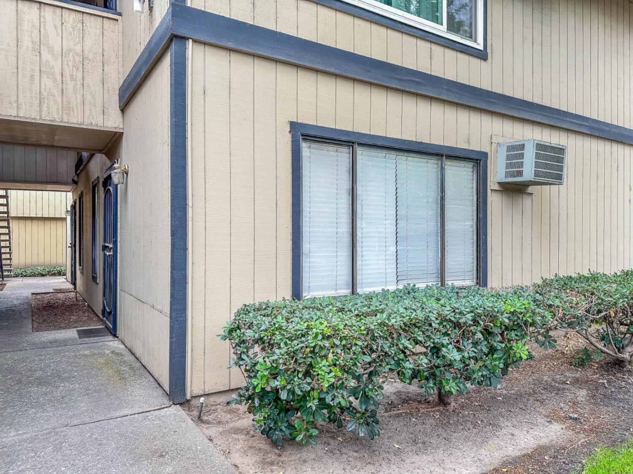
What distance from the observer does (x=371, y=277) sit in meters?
4.05

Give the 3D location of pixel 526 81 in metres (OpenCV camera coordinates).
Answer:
(2.52, -1.87, 5.23)

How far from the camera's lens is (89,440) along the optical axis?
2.51 m

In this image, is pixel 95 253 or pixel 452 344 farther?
pixel 95 253

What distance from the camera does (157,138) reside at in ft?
11.4

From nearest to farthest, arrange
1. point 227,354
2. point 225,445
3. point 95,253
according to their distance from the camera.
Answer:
point 225,445, point 227,354, point 95,253

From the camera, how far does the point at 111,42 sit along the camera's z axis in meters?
4.56

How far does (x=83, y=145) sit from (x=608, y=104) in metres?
7.11

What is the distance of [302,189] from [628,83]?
5920 mm

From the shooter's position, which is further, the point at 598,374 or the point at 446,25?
the point at 446,25

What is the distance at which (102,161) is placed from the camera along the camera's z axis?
5953 millimetres

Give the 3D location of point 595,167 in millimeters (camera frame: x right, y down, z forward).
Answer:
(3872, -966, 6055)

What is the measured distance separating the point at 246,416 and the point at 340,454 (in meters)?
0.78

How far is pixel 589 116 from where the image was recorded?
19.5ft

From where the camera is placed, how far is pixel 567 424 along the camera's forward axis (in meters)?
2.92

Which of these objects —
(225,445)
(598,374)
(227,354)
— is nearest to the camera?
(225,445)

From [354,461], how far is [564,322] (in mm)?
1969

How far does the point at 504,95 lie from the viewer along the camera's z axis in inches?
196

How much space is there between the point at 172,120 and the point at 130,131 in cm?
155

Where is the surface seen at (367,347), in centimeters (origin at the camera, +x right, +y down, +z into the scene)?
(27, 59, 233)

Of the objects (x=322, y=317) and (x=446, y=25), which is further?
(x=446, y=25)

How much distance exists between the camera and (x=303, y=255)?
365 cm

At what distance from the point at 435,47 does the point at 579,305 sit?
2.81m
